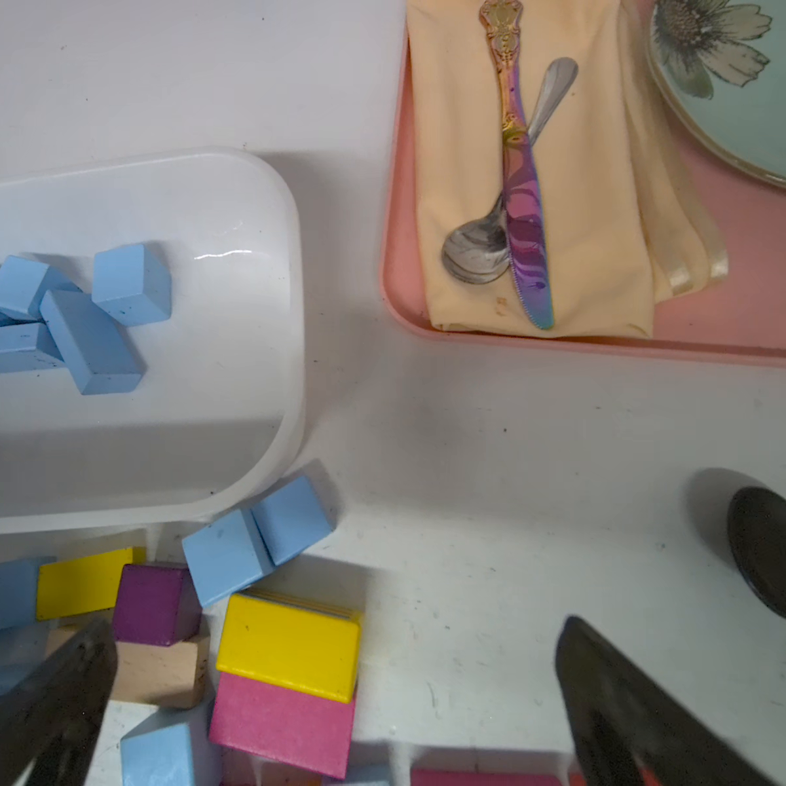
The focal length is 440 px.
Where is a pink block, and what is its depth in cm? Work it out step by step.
Position in the image: (280, 724)
Opposite edges: (213, 713), (350, 738)
Apparent span = sqrt((350 - 213)**2 + (738 - 713)**2) = 139 px
Real span ~ 5.9 cm
Distance from the camera = focal length * real span / apparent span = 440 * 5.9 / 139 = 18.7 cm
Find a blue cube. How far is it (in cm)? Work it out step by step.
Position in the image: (27, 280)
Opposite edges: (17, 319), (47, 265)
Apparent span = sqrt((47 - 17)**2 + (319 - 265)**2) = 62 px
Real span ~ 3.3 cm
Distance from the camera = focal length * real span / apparent span = 440 * 3.3 / 62 = 23.4 cm
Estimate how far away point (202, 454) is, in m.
0.237
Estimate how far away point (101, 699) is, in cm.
9.1
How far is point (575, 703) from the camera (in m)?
0.088
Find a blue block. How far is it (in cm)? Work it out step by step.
Position in the image: (105, 369)
Opposite edges: (65, 291), (117, 392)
Apparent span = sqrt((117 - 65)**2 + (392 - 291)**2) = 114 px
Real span ~ 6.3 cm
Distance from the camera = focal length * real span / apparent span = 440 * 6.3 / 114 = 24.3 cm
